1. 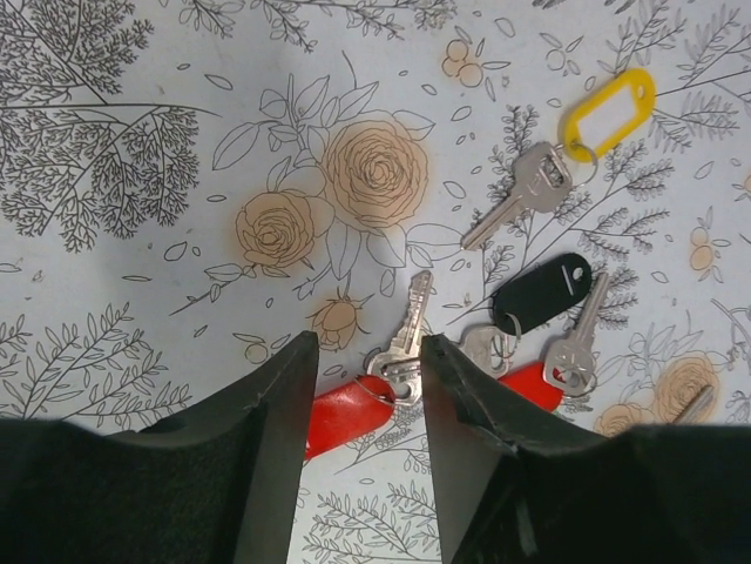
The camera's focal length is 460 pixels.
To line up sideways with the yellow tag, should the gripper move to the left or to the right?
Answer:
Right
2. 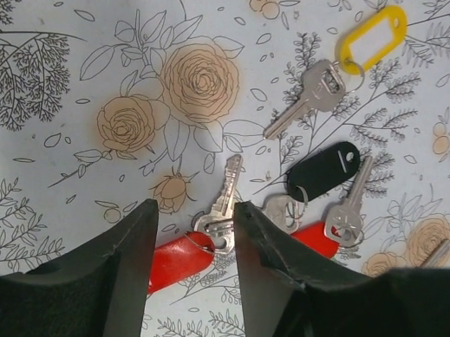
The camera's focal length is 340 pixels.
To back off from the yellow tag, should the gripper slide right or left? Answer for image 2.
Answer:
Left
